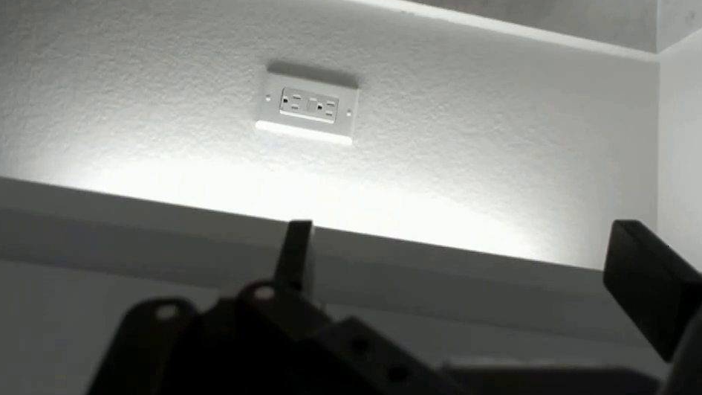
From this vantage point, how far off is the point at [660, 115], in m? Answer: about 0.719 m
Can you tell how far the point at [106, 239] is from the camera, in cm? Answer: about 30.2 cm
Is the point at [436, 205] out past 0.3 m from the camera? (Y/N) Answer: Y
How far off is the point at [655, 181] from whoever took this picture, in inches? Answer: about 28.1 in
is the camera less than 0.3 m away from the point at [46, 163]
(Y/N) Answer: N
